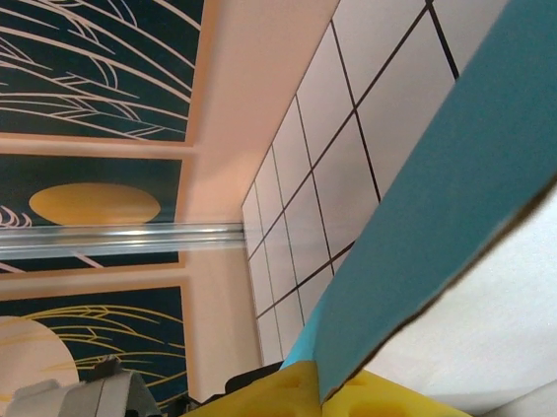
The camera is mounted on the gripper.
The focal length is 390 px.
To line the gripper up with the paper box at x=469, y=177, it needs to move 1.9 centimetres to the right.
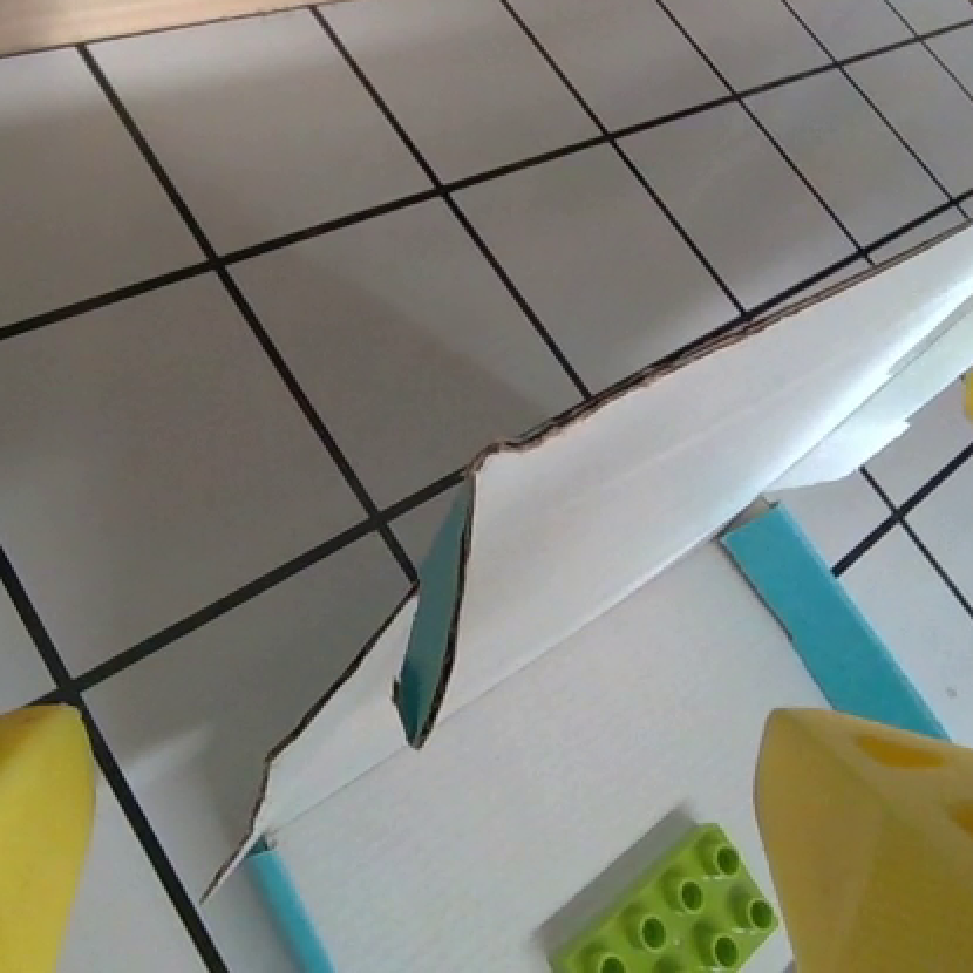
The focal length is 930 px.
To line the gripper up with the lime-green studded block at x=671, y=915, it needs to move 7.0 centimetres to the right.
